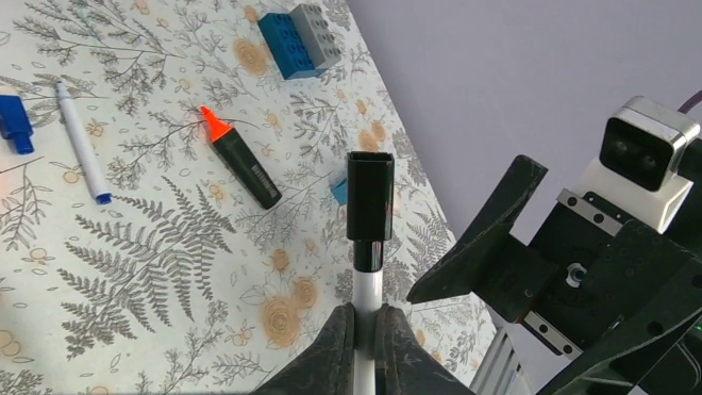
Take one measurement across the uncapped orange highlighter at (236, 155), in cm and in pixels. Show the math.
Actual span ≈ 10.0 cm
Edge pixels: (201, 106), (272, 206)
Span in the image = √((272 − 201)² + (206 − 106)²) = 123 px
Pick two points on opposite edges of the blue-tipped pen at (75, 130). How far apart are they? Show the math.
Actual span ≈ 8.5 cm
Edge pixels: (56, 83), (105, 204)
Span in the image = √((105 − 56)² + (204 − 83)²) = 131 px
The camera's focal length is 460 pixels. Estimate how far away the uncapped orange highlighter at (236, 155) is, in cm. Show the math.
Distance from the camera = focal length × actual span ÷ span in the image = 460 × 10.0 ÷ 123 = 37.4 cm
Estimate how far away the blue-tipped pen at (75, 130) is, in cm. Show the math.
Distance from the camera = focal length × actual span ÷ span in the image = 460 × 8.5 ÷ 131 = 29.8 cm
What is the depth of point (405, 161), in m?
0.649
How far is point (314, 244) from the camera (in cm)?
45.7
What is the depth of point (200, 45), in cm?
40.8
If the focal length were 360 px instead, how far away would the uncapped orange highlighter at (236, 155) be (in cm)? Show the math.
Distance from the camera = focal length × actual span ÷ span in the image = 360 × 10.0 ÷ 123 = 29.3 cm
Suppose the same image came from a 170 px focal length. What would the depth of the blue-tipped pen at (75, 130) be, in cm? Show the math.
Distance from the camera = focal length × actual span ÷ span in the image = 170 × 8.5 ÷ 131 = 11.0 cm
